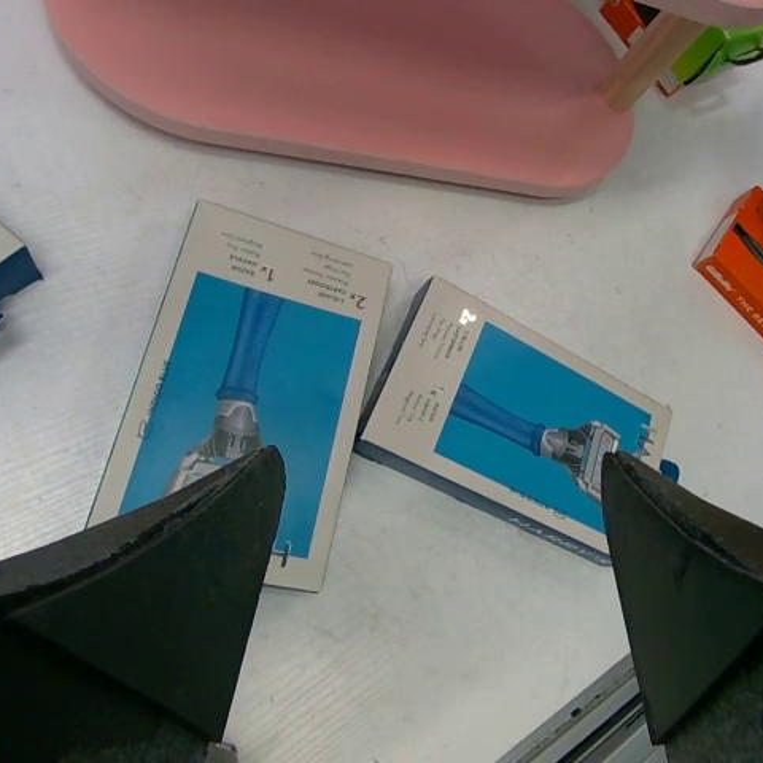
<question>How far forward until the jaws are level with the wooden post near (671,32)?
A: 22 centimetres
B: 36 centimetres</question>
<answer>B</answer>
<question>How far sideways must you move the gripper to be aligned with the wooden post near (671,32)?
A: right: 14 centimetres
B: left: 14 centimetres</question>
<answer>A</answer>
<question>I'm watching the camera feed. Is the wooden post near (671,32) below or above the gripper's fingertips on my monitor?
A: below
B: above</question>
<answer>B</answer>
